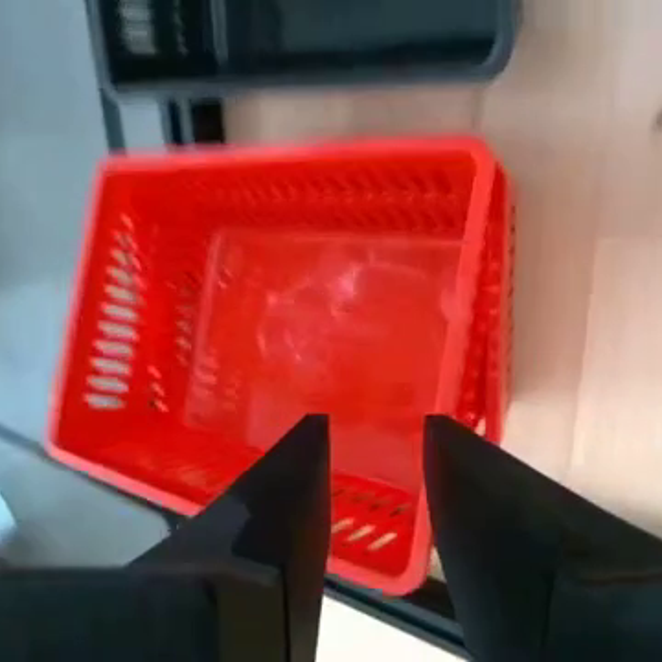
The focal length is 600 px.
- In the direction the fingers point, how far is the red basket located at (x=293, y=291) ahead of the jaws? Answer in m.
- Roughly 0.131 m ahead of the tips.
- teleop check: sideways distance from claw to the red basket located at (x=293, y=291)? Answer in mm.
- 25 mm left, approximately.
